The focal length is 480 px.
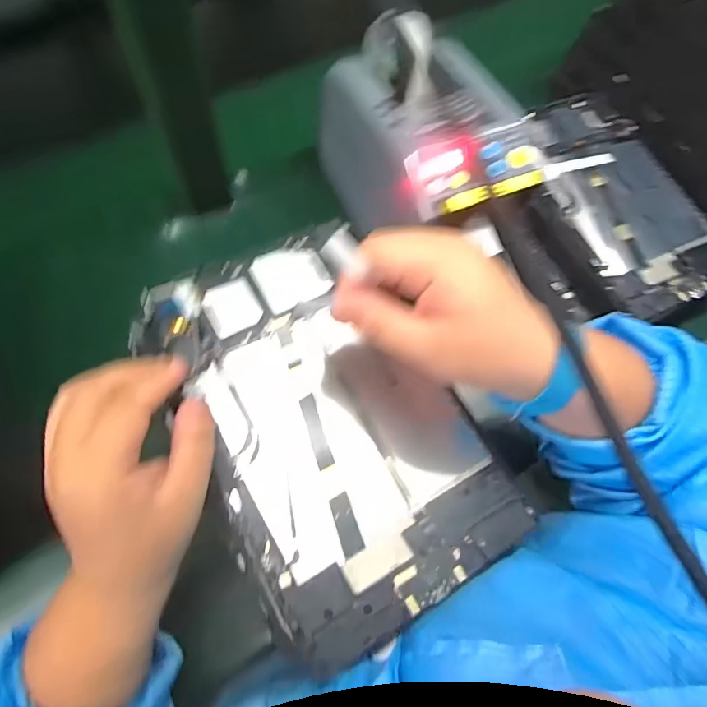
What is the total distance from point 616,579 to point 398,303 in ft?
0.581

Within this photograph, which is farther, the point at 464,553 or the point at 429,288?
the point at 464,553

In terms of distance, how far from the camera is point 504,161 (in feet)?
1.150

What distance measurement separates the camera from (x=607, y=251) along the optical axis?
0.429 meters

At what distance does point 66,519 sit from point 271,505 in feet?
0.322

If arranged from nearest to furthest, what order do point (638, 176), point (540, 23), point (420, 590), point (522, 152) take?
point (420, 590) → point (522, 152) → point (638, 176) → point (540, 23)

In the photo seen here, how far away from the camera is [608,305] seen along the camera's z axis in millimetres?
410

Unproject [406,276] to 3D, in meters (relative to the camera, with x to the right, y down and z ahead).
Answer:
(0.024, -0.035, 0.220)

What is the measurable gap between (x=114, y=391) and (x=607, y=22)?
23.12 inches

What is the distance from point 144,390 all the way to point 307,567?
0.124 meters

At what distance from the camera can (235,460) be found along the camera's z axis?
26.9 cm

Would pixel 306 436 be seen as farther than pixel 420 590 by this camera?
Yes

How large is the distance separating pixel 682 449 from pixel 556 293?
20.7 cm

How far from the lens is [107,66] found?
0.886m

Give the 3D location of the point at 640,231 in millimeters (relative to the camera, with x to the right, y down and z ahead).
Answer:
(263, -112, 443)

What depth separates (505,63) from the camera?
1.233 m

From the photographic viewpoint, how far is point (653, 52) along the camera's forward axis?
0.474 meters

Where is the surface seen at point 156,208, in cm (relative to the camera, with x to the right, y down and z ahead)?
(-37.1, -27.3, 91.0)

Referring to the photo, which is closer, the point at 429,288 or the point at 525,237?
the point at 429,288

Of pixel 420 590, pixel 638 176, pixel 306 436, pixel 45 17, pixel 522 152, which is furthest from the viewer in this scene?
pixel 45 17

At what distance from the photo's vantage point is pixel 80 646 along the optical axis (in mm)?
240

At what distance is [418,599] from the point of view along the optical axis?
0.250 meters

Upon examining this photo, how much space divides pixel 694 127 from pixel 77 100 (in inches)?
37.58
